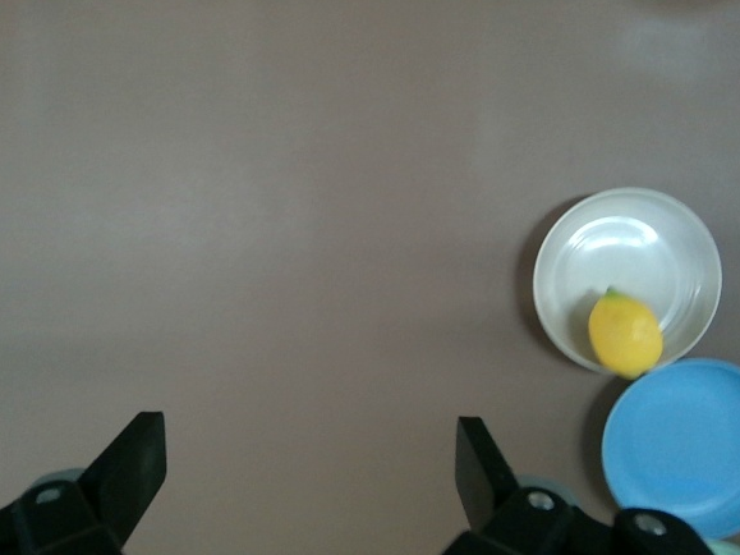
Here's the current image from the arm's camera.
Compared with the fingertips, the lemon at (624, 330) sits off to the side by 292 mm right.
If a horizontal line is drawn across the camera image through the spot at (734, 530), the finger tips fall above it.
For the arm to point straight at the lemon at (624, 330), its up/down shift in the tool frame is 44 mm down.
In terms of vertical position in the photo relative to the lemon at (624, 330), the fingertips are further down.
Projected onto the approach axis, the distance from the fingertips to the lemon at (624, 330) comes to 327 mm.
